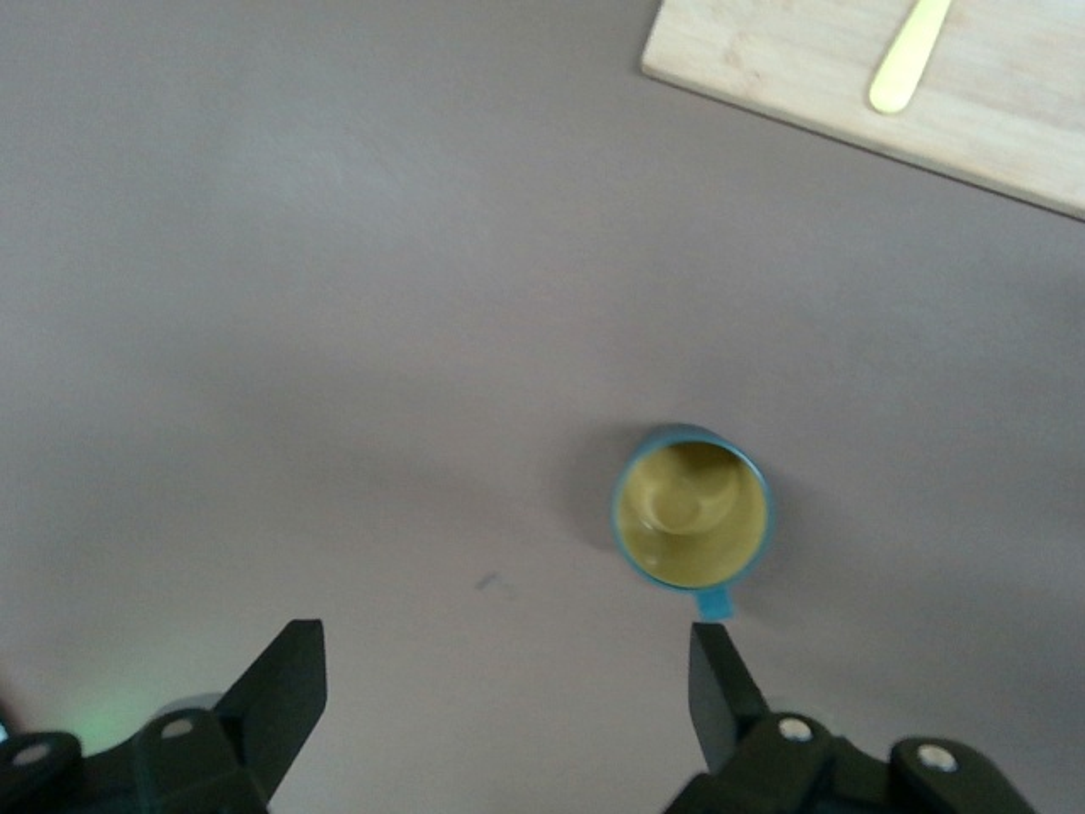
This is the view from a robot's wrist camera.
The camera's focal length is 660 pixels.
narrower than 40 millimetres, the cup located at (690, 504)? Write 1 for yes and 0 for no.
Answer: 0
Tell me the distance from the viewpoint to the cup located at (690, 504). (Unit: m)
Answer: 0.432 metres
